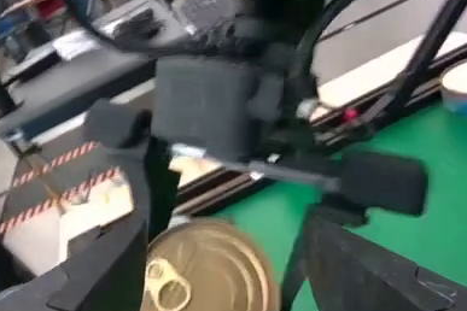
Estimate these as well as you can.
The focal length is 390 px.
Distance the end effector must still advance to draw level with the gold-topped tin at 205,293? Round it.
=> 8 cm.
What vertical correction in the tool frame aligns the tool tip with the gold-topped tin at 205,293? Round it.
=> 9 cm down.
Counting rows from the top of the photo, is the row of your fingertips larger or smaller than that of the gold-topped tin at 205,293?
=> Smaller.
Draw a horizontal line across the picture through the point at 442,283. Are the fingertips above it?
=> Yes.
